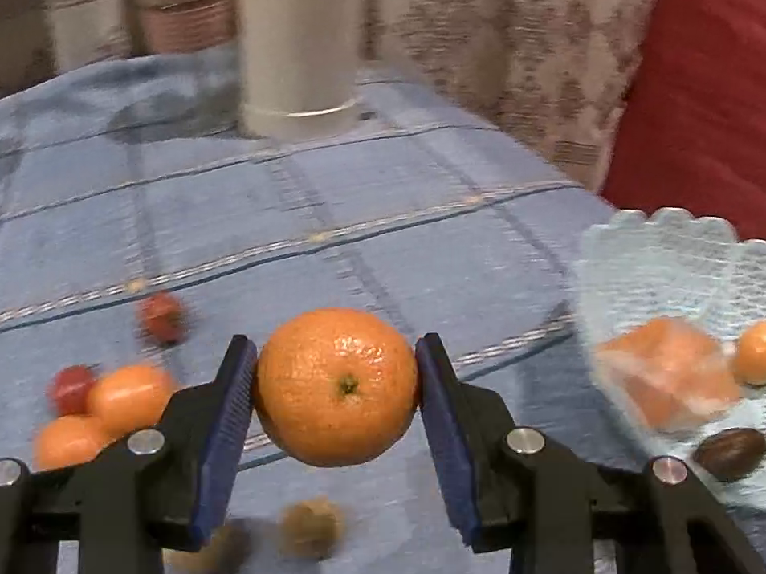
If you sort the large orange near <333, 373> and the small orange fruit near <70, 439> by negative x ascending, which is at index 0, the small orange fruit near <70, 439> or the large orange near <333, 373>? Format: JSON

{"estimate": "the large orange"}

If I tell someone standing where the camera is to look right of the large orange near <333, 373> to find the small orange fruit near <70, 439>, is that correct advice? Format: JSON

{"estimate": "no"}

